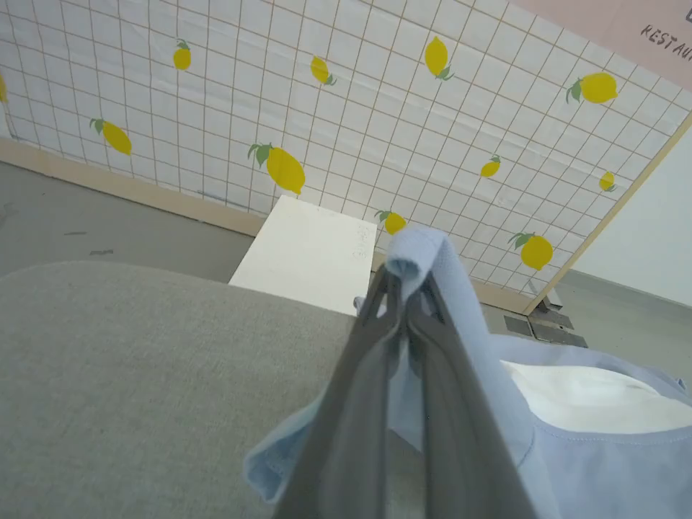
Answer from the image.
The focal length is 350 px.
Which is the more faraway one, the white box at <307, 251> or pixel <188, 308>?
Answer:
white box at <307, 251>
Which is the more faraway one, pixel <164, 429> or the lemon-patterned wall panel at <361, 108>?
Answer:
lemon-patterned wall panel at <361, 108>
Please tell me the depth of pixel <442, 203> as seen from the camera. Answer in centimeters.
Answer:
69.1
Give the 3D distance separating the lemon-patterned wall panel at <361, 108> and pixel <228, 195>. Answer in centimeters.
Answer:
33.1
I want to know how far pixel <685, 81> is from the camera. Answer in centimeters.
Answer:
48.4
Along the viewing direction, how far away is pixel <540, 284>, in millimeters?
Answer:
779
